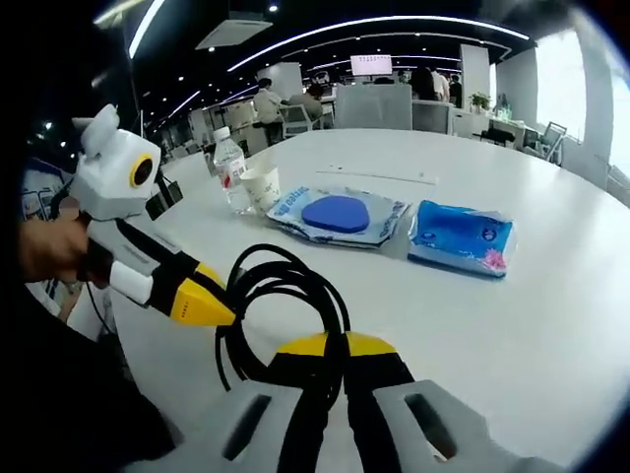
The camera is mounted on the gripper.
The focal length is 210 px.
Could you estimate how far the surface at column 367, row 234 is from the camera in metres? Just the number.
0.287
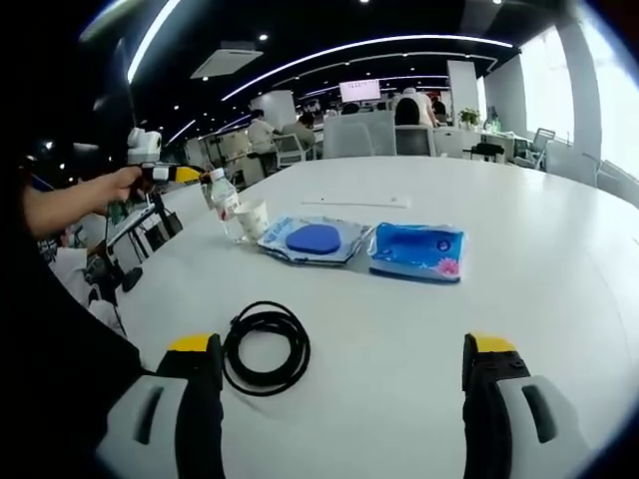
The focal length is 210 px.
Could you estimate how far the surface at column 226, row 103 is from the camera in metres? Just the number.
4.133
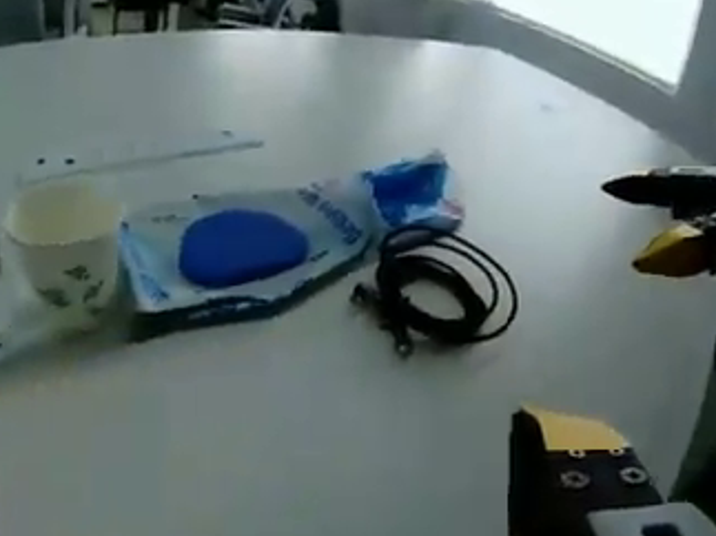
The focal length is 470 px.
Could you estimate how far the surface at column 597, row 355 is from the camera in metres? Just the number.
0.364
